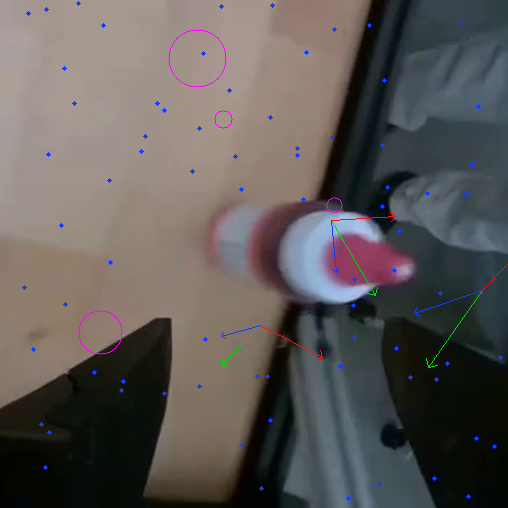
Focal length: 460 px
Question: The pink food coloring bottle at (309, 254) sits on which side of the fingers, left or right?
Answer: right

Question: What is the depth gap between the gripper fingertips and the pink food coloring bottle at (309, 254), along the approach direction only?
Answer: 1.4 in

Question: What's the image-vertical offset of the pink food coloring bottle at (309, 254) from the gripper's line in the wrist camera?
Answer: 0.3 in up

